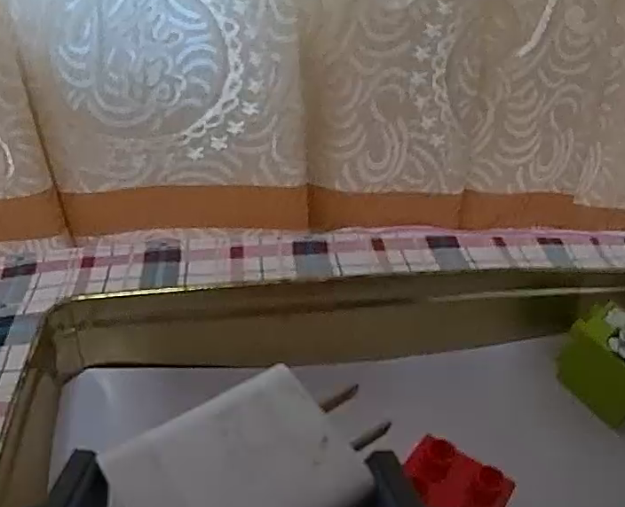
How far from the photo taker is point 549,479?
0.588ft

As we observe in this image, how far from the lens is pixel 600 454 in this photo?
0.622ft

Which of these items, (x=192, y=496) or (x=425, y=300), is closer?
(x=192, y=496)

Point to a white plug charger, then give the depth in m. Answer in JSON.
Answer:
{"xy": [240, 482], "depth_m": 0.098}

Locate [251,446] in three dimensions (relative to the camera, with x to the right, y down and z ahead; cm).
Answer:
(-1.2, 3.9, 10.4)

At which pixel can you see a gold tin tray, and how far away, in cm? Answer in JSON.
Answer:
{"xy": [337, 309], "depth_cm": 20.9}

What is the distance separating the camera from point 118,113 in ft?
0.906

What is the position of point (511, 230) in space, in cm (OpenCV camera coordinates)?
(13.7, -1.8, 35.6)

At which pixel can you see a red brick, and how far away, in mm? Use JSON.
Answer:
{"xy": [462, 487], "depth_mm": 132}

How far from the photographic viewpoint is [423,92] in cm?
30.1

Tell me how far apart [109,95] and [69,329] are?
0.146 m

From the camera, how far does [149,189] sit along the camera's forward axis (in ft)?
1.015

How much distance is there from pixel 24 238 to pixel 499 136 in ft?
0.987

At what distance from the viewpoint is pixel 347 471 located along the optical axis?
103 mm

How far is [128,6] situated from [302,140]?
122 mm

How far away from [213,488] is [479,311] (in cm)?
16.0

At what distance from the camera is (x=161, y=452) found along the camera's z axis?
0.099 metres

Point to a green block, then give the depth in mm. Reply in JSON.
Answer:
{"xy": [613, 362], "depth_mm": 195}

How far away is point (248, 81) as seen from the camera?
0.277 m

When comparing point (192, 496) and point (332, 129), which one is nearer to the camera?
point (192, 496)

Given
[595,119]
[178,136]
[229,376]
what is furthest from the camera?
[595,119]
